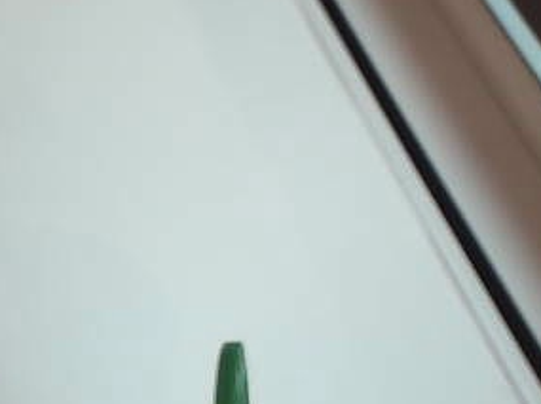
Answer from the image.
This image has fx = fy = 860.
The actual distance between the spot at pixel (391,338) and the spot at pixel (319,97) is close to one hundred thirty-one millimetres.
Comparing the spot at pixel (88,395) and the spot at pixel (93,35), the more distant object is the spot at pixel (93,35).
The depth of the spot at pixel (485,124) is four hundred seventy-eight millimetres.
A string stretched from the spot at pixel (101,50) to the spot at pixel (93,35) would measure nine millimetres.
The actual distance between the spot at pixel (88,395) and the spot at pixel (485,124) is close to two hundred eighty millimetres.
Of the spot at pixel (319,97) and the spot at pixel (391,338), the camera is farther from the spot at pixel (319,97).
